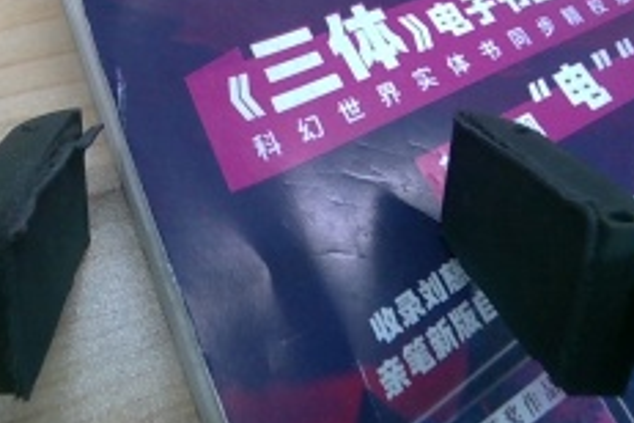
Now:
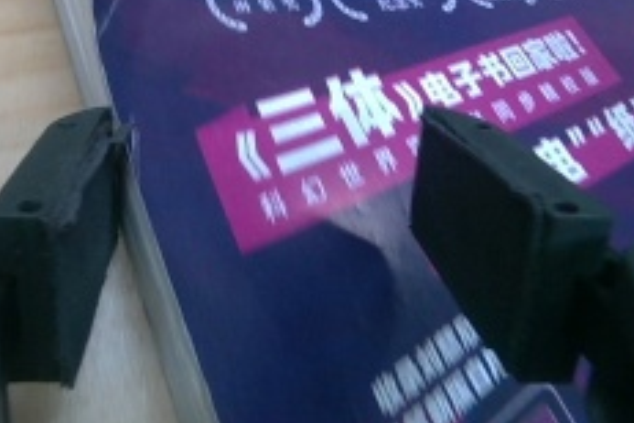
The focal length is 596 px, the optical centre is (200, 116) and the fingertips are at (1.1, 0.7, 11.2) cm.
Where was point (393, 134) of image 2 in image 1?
[397, 66]
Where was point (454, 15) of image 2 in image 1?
out of view
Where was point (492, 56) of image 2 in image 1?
out of view
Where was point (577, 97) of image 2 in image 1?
[605, 18]
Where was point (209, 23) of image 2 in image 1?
out of view
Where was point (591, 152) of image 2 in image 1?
[618, 74]
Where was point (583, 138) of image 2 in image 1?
[609, 61]
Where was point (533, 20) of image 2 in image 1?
out of view
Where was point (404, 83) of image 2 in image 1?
[410, 15]
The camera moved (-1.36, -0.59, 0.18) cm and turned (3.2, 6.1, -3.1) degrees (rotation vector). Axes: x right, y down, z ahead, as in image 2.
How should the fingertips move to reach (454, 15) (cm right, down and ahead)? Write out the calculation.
Match in image 1: out of view, so can't triangulate
Estimated depth ≈ 15.0 cm
Right of the camera = (x - centre x) · depth / focal length = (454 - 200) · 15.0 / 596 = 6.4 cm
Down from the camera = (y - centre y) · depth / focal length = (15 - 116) · 15.0 / 596 = -2.5 cm
Offset = (right, down, depth) - fingertips = (6.4, -2.5, 15.0) - (1.1, 0.7, 11.2) = (5.3, -3.2, 3.8) cm
Between the fingers? no
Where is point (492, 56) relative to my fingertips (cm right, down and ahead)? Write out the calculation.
Match in image 1: out of view, so can't triangulate
Estimated depth ≈ 14.6 cm
Right of the camera = (x - centre x) · depth / focal length = (492 - 200) · 14.6 / 596 = 7.2 cm
Down from the camera = (y - centre y) · depth / focal length = (56 - 116) · 14.6 / 596 = -1.5 cm
Offset = (right, down, depth) - fingertips = (7.2, -1.5, 14.6) - (1.1, 0.7, 11.2) = (6.1, -2.2, 3.4) cm
Between the fingers? no
